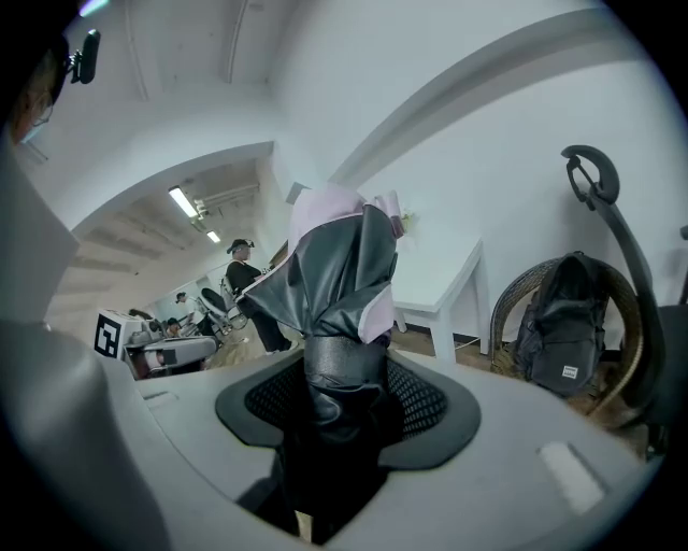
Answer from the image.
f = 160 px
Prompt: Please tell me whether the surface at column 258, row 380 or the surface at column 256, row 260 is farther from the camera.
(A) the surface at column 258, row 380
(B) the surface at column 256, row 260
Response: B

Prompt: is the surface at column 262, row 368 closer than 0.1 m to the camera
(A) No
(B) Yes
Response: B

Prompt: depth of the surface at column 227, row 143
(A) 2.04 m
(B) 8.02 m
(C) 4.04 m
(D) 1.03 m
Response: D

